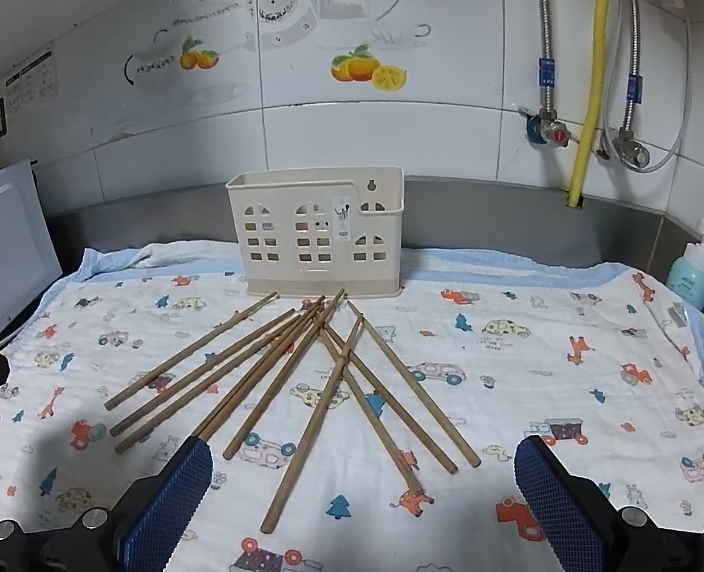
### Find the real distance, not the image one, between the spot at pixel (442, 346) and the cream plastic utensil holder @ (319, 232).
17.8 centimetres

### Estimate the real-world distance between the spot at pixel (370, 268) and the spot at pixel (602, 292).
32.9 centimetres

### I'd like the distance from the camera to the spot at pixel (359, 505).
21.8 centimetres

